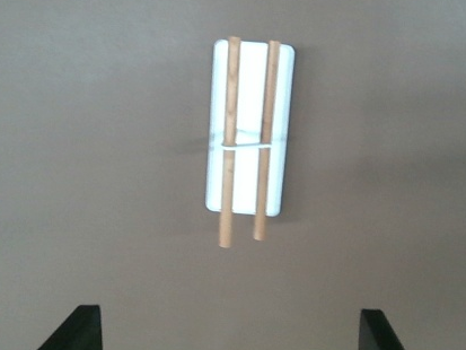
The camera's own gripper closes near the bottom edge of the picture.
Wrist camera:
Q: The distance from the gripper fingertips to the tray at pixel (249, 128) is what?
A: 0.422 meters.
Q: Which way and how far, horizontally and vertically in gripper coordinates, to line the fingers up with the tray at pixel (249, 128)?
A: Left: 0.002 meters; up: 0.079 meters.
